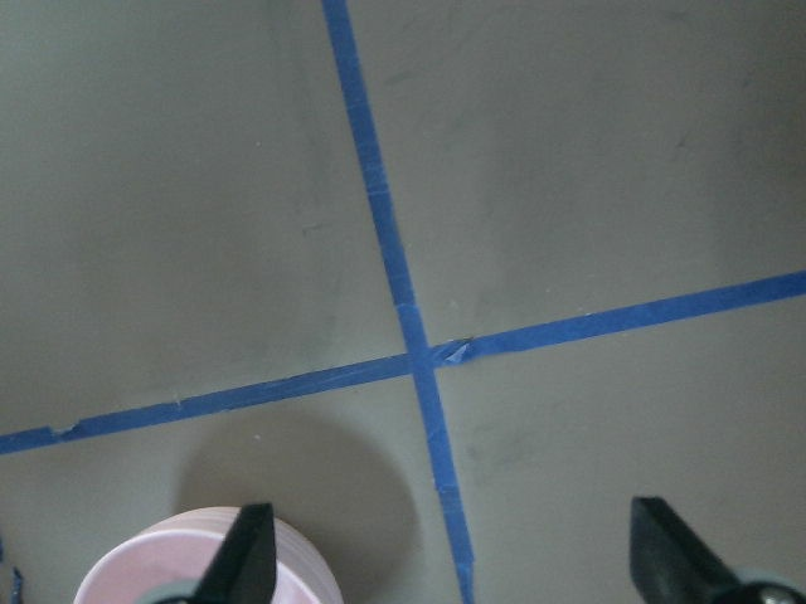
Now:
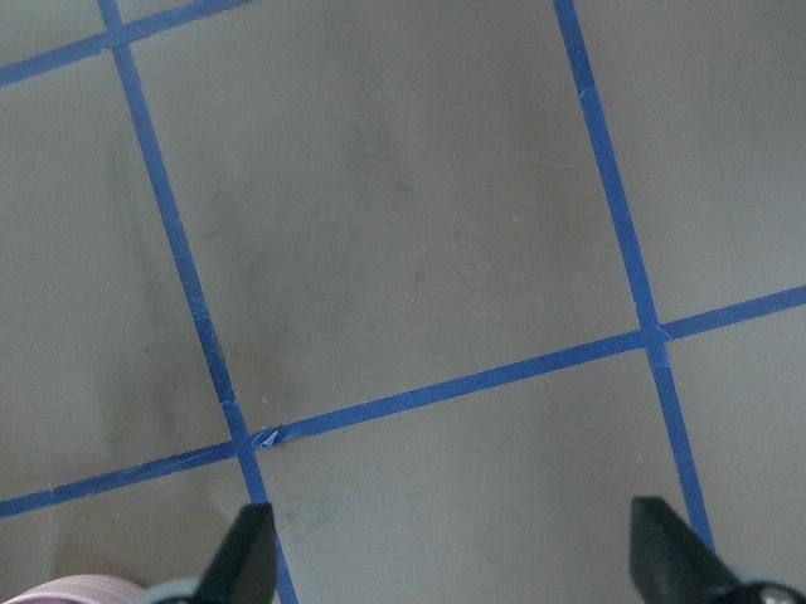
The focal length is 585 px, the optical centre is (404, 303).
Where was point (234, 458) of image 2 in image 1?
[408, 376]
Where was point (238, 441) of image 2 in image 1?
[415, 354]
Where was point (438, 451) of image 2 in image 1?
[680, 382]
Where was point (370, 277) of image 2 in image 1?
[613, 145]
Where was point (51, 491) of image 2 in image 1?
[177, 403]
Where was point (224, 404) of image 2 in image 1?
[401, 307]
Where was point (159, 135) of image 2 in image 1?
out of view
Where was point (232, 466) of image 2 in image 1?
[404, 385]
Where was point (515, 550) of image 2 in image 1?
[766, 513]
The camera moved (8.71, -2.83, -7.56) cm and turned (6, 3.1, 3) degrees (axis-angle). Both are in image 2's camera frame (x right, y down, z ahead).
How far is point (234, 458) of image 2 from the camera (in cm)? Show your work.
In image 1: (408, 376)
Lens distortion: small
Corrected for the turn = (408, 376) rotated by (-6, -3.1, -3) degrees = (382, 440)
Disparity in x = 382 - 234 = 148 px
Pixels from centre = 382 - 404 = -22 px
Depth = (focal length × move right - pixels from centre × move ahead) / disparity = (585 × 8.71 - (-22) × (-7.56)) / 148 = (5095.35 - 166.32) / 148 = 4929.03 / 148 = 33.3 cm
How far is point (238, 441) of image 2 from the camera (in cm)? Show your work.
In image 1: (415, 354)
Lens distortion: small
Corrected for the turn = (415, 354) rotated by (-6, -3.1, -3) degrees = (388, 417)
Disparity in x = 388 - 238 = 150 px
Pixels from centre = 388 - 404 = -16 px
Depth = (focal length × move right - pixels from centre × move ahead) / disparity = (585 × 8.71 - (-16) × (-7.56)) / 150 = (5095.35 - 120.96) / 150 = 4974.39 / 150 = 33.2 cm
